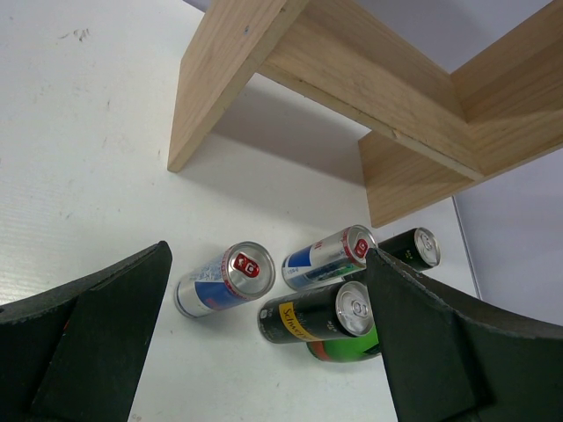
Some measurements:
the spot at (331, 306)–the spot at (288, 278) distance (mm): 147
closer: the spot at (331, 306) or the spot at (288, 278): spot at (331, 306)
d(the spot at (264, 311), the spot at (477, 93)) (mm): 458
